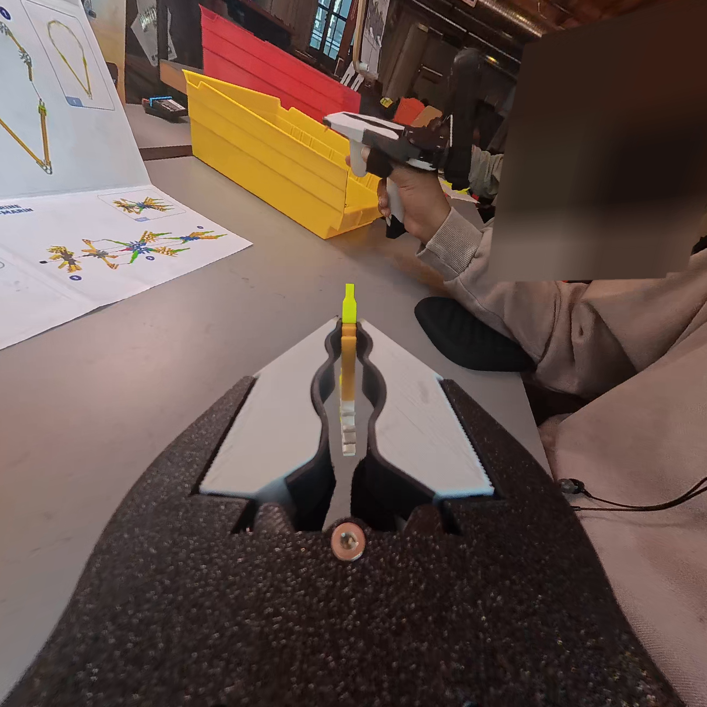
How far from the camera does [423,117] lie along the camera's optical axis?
273.4cm

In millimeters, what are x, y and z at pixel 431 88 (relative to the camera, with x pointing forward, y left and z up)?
(4841, -1277, 4324)

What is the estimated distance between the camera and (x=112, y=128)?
0.313 m

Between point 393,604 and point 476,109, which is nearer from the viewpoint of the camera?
point 393,604

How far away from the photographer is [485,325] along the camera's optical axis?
1.378 feet

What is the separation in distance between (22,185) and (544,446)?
557mm

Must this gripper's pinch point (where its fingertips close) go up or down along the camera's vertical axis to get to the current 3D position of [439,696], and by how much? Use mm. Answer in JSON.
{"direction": "down", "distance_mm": 57}

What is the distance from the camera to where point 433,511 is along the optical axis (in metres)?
0.060

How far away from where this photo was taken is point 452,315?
0.405 m

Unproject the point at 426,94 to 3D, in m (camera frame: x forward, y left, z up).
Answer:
(4.838, -1.192, 4.225)

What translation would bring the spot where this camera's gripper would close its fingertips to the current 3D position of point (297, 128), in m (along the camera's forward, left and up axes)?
(0.420, 0.108, 0.420)

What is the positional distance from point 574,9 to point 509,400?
6985 mm

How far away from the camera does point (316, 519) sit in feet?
0.571

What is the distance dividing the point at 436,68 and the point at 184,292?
680.7 cm

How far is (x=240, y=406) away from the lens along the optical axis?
0.085m

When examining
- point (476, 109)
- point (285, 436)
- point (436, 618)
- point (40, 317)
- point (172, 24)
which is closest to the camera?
point (436, 618)

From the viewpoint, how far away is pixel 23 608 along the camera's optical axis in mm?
112

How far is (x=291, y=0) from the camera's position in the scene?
3.837 m

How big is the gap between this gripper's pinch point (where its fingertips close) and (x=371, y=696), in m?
0.129

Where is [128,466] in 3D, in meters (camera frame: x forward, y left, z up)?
(0.156, 0.118, -0.060)

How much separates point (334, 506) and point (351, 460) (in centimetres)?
3.4

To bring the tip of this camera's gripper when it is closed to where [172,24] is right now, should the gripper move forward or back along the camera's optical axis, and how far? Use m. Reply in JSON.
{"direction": "forward", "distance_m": 2.019}

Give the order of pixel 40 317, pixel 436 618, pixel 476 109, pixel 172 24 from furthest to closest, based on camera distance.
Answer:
pixel 172 24
pixel 476 109
pixel 40 317
pixel 436 618

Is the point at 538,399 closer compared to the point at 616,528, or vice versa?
the point at 616,528

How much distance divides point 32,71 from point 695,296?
62.2 cm

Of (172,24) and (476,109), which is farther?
(172,24)

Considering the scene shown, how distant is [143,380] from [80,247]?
0.504ft
